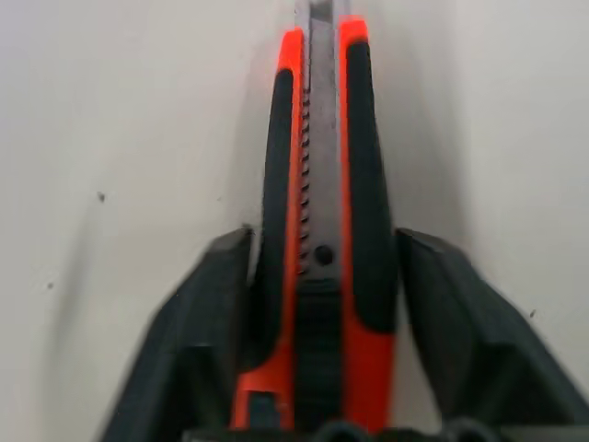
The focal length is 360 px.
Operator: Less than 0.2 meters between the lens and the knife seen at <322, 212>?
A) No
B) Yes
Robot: B
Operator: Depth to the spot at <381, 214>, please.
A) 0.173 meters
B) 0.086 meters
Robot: B
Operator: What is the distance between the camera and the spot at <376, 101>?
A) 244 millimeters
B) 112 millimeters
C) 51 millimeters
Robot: B
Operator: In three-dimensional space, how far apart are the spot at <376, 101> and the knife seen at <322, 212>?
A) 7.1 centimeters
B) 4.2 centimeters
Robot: B
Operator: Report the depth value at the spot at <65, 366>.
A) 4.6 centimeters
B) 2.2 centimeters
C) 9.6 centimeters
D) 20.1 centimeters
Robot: C
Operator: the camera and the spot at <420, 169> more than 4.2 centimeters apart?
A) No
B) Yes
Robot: B
